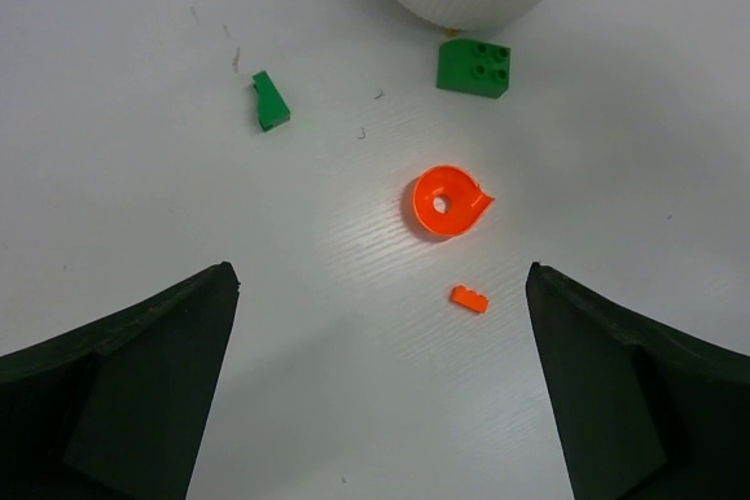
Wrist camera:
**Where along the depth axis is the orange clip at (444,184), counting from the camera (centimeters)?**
About 34.1 centimeters

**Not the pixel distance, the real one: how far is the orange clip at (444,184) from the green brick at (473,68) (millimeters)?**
About 84 millimeters

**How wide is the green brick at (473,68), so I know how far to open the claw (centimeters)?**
About 4.9 centimeters

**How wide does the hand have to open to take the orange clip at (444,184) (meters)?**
About 0.046 meters

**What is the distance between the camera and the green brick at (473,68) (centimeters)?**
About 34.9 centimeters

